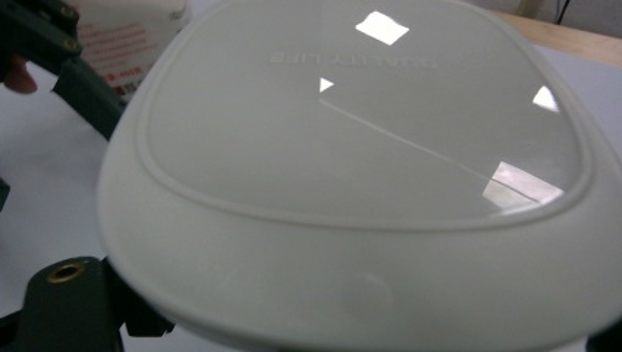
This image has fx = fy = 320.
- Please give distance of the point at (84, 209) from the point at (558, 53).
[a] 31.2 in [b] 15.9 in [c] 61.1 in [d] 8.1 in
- [b]
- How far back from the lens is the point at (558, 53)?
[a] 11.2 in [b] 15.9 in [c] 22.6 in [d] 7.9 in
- [a]
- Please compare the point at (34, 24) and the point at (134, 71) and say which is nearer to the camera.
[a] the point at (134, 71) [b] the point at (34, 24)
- [b]
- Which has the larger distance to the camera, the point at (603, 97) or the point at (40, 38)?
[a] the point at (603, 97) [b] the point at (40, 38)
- [a]
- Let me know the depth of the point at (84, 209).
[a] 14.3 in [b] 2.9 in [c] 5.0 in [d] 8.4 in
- [d]
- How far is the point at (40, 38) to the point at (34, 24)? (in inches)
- 0.3 in
